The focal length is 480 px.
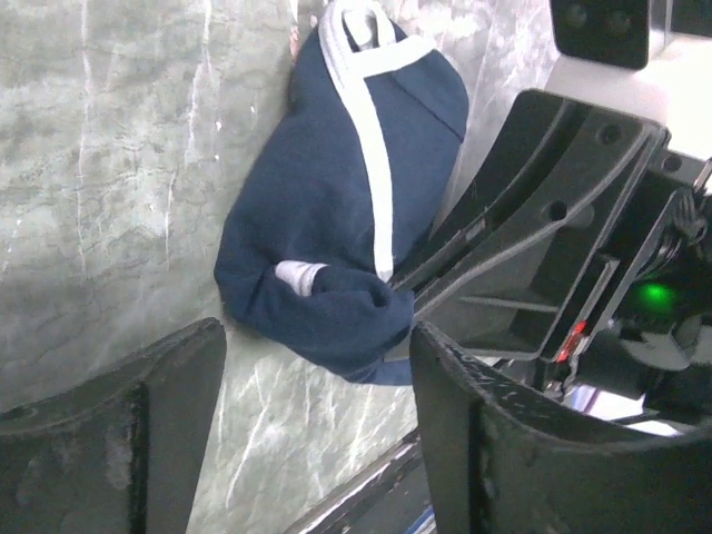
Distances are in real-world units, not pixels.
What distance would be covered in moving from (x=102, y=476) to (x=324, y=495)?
0.160 m

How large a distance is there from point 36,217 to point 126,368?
4.2 cm

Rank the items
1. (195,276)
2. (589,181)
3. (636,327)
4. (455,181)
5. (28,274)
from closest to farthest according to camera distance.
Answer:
(28,274), (195,276), (589,181), (455,181), (636,327)

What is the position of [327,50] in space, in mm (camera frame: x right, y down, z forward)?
(-9, -69, 153)

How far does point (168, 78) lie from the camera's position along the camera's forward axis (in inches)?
4.88

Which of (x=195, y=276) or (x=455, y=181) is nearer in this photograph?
(x=195, y=276)

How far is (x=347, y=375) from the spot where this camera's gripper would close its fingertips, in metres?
0.023

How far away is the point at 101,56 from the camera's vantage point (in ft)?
0.361

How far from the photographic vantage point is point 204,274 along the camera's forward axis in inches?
5.64

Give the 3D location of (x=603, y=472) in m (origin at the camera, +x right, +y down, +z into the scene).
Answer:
(0.024, 0.020, 0.047)

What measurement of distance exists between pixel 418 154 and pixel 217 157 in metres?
0.085

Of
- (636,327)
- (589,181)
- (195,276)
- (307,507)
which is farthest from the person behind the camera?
(636,327)

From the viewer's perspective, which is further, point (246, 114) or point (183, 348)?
point (246, 114)

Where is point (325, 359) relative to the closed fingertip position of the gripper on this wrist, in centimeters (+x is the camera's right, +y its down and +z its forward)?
(0.4, 1.1, 0.2)

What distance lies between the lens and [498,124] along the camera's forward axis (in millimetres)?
281

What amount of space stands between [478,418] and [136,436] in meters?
0.060

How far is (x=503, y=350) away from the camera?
0.654 ft

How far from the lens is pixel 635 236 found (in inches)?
7.53

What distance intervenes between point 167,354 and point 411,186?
12.0 cm

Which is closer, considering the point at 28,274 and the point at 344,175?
the point at 28,274

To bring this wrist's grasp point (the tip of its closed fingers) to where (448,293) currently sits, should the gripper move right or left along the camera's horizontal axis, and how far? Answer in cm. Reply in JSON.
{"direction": "right", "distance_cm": 4.7}

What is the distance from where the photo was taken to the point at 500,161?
198 millimetres

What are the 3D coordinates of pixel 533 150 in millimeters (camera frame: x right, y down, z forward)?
(69, -45, 191)

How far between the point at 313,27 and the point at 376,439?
186 mm

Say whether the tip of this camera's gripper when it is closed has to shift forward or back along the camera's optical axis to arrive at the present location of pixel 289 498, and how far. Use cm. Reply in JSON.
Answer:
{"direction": "forward", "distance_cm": 4.6}

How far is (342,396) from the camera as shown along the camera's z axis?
0.210 metres

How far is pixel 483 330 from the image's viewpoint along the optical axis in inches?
7.81
